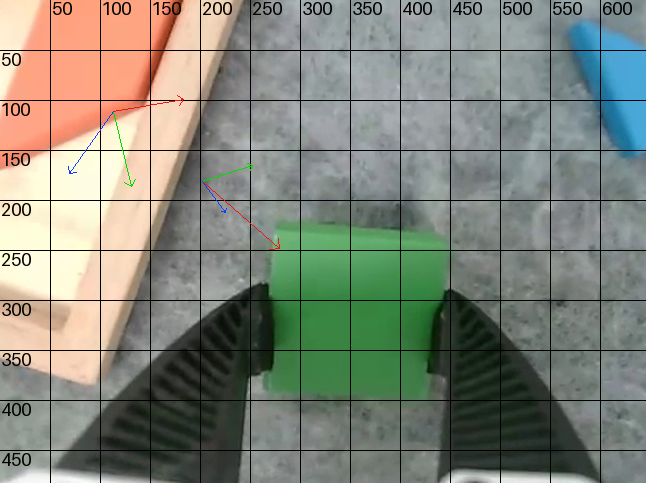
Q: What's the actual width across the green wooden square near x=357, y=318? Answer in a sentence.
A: The true width of the green wooden square near x=357, y=318 is 3 centimeters.
